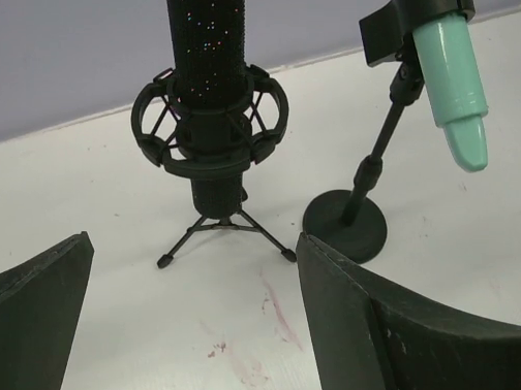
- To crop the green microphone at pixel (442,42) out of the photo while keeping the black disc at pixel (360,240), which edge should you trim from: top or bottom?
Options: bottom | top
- top
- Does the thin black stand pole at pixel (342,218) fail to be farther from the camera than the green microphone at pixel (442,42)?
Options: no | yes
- no
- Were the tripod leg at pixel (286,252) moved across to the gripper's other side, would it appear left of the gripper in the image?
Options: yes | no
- yes
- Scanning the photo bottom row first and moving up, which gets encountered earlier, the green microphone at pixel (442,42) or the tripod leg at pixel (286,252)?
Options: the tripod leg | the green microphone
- the tripod leg
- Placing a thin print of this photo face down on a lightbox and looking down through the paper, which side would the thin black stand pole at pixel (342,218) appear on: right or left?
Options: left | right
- left
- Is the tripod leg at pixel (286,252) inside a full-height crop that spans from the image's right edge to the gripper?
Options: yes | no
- yes
